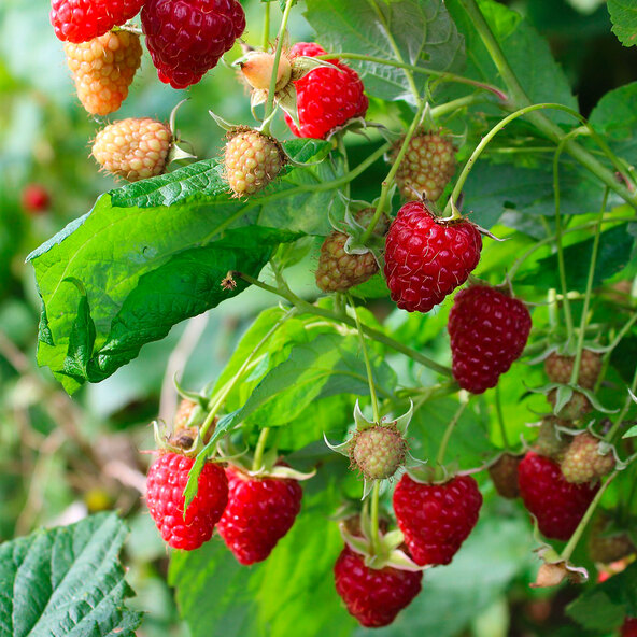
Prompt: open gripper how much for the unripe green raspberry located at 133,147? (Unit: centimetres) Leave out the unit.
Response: 1.3

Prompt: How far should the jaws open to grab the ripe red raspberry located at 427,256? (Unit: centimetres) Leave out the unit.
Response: 2.0

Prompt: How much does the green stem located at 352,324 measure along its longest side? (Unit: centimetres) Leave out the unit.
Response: 5.6

